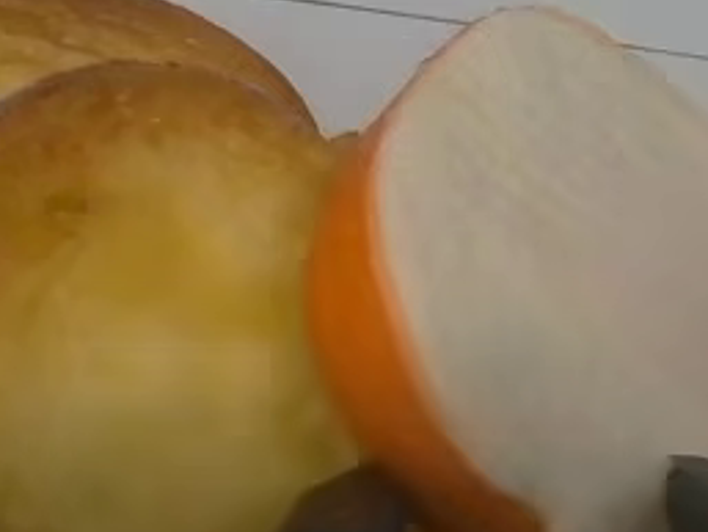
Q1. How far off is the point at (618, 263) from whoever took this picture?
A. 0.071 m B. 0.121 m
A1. B

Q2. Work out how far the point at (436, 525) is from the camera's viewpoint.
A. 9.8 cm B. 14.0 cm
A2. A

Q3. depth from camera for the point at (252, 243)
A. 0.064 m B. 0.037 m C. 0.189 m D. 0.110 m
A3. D

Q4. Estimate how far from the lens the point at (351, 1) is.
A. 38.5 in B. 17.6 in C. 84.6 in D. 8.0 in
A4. D

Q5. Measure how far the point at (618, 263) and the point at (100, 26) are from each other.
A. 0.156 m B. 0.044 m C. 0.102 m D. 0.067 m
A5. D

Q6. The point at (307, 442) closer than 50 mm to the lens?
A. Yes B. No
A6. B

